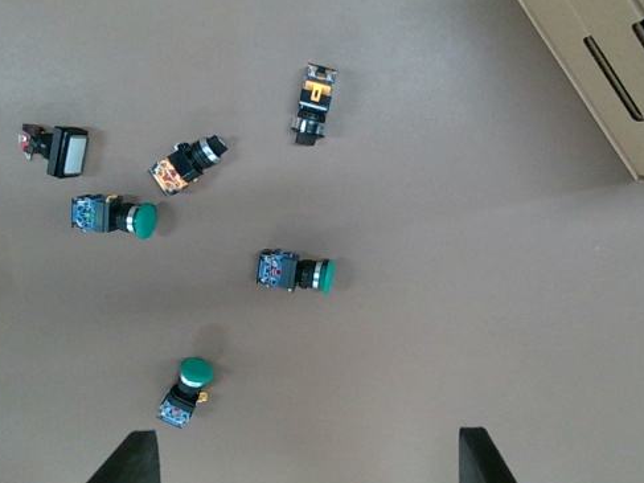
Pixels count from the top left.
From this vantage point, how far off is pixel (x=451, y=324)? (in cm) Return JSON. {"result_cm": 57.2}
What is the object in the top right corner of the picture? Part of a tan box with dark slots
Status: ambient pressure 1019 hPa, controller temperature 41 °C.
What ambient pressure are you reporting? The ambient pressure is 1019 hPa.
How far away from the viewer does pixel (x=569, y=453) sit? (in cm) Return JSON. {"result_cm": 60.5}
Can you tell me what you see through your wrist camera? Six small switch-like electrical parts, three of them with round green caps, lie spread out on a plain grey surface, with a tan slotted box at the top right and dark gripper fingers at the bottom edge.
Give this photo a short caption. Switches scattered on a grey surface
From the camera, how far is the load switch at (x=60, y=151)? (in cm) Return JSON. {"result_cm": 51.5}
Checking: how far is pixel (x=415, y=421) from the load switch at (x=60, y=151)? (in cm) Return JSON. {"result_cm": 48.8}
